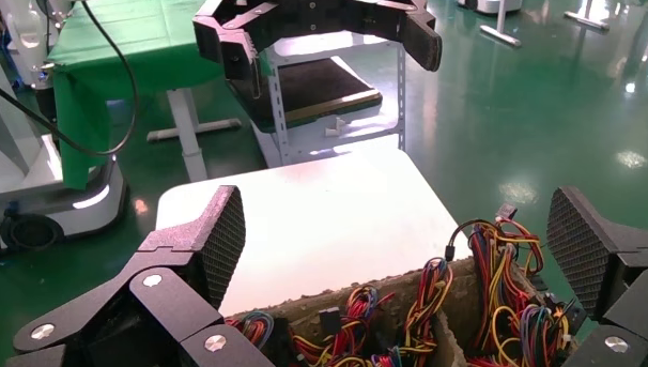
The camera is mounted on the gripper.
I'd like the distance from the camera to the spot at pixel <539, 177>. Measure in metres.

1.97 m

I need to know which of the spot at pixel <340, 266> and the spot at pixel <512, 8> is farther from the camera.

the spot at pixel <512, 8>

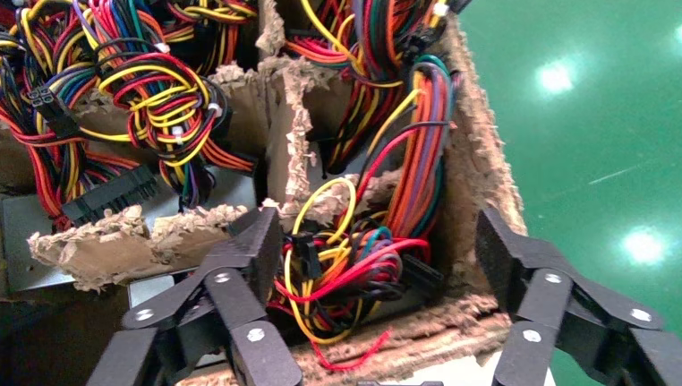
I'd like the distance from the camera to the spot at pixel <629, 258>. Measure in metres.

1.07 m

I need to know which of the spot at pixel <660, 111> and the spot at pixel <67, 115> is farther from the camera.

the spot at pixel <660, 111>

